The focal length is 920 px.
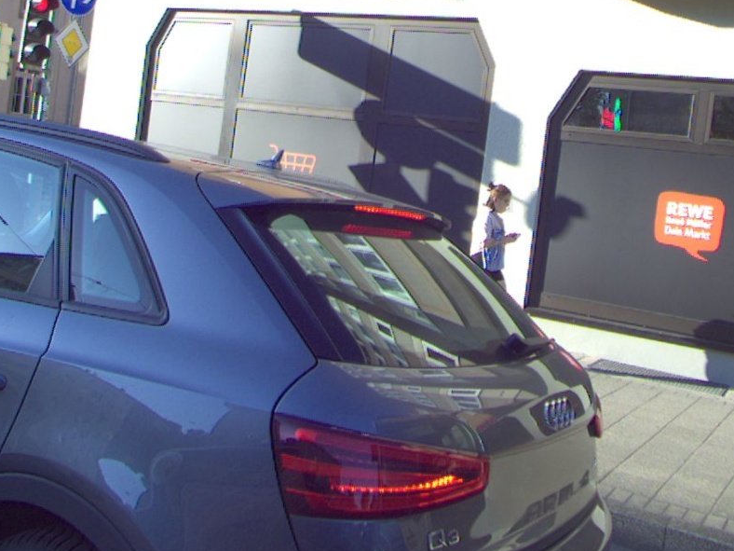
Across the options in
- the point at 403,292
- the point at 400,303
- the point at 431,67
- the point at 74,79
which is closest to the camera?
the point at 403,292

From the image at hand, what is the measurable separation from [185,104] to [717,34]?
6525 mm

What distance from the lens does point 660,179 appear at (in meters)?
9.02

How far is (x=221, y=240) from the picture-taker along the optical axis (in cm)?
208

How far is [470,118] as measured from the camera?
9.93 meters

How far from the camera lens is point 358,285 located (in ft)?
9.58

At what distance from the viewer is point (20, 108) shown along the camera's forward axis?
31233 mm

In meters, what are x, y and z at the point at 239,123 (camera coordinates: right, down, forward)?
(-1.59, -1.83, 11.34)

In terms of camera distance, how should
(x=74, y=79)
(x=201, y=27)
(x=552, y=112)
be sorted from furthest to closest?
(x=74, y=79) > (x=201, y=27) > (x=552, y=112)

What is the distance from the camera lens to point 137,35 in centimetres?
1208

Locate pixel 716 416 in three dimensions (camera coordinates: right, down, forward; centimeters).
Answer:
(277, 106, 746)

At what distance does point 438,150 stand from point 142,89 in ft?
14.5

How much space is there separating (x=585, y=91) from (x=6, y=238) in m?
7.52

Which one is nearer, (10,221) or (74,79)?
(10,221)

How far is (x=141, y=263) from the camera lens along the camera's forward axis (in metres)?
3.31

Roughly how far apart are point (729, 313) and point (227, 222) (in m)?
7.62

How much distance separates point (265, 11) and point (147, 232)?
31.1ft

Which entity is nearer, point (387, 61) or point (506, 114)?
point (506, 114)

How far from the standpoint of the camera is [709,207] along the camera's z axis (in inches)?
347

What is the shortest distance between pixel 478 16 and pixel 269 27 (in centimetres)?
279

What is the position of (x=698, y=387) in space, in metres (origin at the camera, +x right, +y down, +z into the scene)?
(3.00, 0.96, 8.52)

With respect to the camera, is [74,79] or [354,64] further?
[74,79]

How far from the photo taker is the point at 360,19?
34.5 feet
